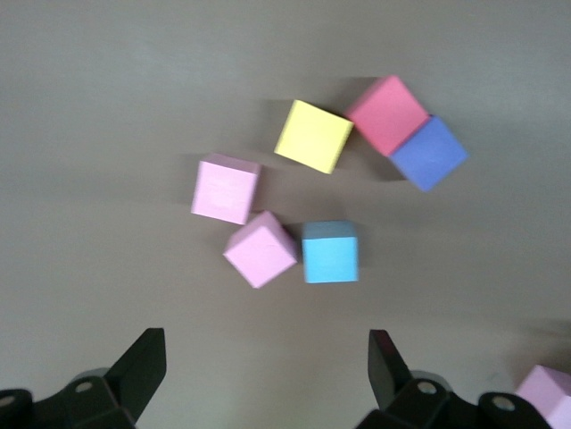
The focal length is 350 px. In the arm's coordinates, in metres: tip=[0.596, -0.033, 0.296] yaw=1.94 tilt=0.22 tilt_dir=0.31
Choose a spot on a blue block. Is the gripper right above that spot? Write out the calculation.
Blue block: pixel (433, 152)
Spot straight below the gripper: (282, 196)
Error right in the image ~ 0.166 m
Error up in the image ~ 0.061 m
Image right, in the arm's axes = (cos(yaw), sin(yaw)) = (cos(1.94), sin(1.94)) = (-0.361, 0.933)
Image up, in the arm's axes = (-sin(yaw), cos(yaw)) = (-0.933, -0.361)
Move = error right * image right + error up * image up = 0.166 * (-0.361, 0.933) + 0.061 * (-0.933, -0.361) = (-0.117, 0.133) m
New position = tip + move = (0.596, -0.033) + (-0.117, 0.133) = (0.479, 0.100) m
Length of the move = sqrt((-0.117)**2 + 0.133**2) = 0.177 m
Lined up (within 0.02 m)? 0.177 >= 0.02, so no
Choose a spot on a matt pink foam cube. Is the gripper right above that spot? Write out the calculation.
Matt pink foam cube: pixel (260, 250)
Spot straight below the gripper: (282, 196)
Error right in the image ~ -0.027 m
Error up in the image ~ -0.053 m
Image right, in the arm's axes = (cos(yaw), sin(yaw)) = (cos(1.94), sin(1.94)) = (-0.361, 0.933)
Image up, in the arm's axes = (-sin(yaw), cos(yaw)) = (-0.933, -0.361)
Move = error right * image right + error up * image up = -0.027 * (-0.361, 0.933) + (-0.053) * (-0.933, -0.361) = (0.059, -0.006) m
New position = tip + move = (0.596, -0.033) + (0.059, -0.006) = (0.655, -0.039) m
Length of the move = sqrt(0.059**2 + (-0.006)**2) = 0.059 m
Lined up (within 0.02 m)? 0.059 >= 0.02, so no
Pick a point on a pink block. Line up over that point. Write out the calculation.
Pink block: pixel (387, 113)
Spot straight below the gripper: (282, 196)
Error right in the image ~ 0.114 m
Error up in the image ~ 0.102 m
Image right, in the arm's axes = (cos(yaw), sin(yaw)) = (cos(1.94), sin(1.94)) = (-0.361, 0.933)
Image up, in the arm's axes = (-sin(yaw), cos(yaw)) = (-0.933, -0.361)
Move = error right * image right + error up * image up = 0.114 * (-0.361, 0.933) + 0.102 * (-0.933, -0.361) = (-0.136, 0.070) m
New position = tip + move = (0.596, -0.033) + (-0.136, 0.070) = (0.460, 0.037) m
Length of the move = sqrt((-0.136)**2 + 0.070**2) = 0.153 m
Lined up to begin with (within 0.02 m)? 0.153 >= 0.02, so no
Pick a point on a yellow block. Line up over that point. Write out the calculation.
Yellow block: pixel (314, 136)
Spot straight below the gripper: (282, 196)
Error right in the image ~ 0.037 m
Error up in the image ~ 0.080 m
Image right, in the arm's axes = (cos(yaw), sin(yaw)) = (cos(1.94), sin(1.94)) = (-0.361, 0.933)
Image up, in the arm's axes = (-sin(yaw), cos(yaw)) = (-0.933, -0.361)
Move = error right * image right + error up * image up = 0.037 * (-0.361, 0.933) + 0.080 * (-0.933, -0.361) = (-0.088, 0.006) m
New position = tip + move = (0.596, -0.033) + (-0.088, 0.006) = (0.508, -0.027) m
Length of the move = sqrt((-0.088)**2 + 0.006**2) = 0.088 m
Lined up to begin with (within 0.02 m)? 0.088 >= 0.02, so no
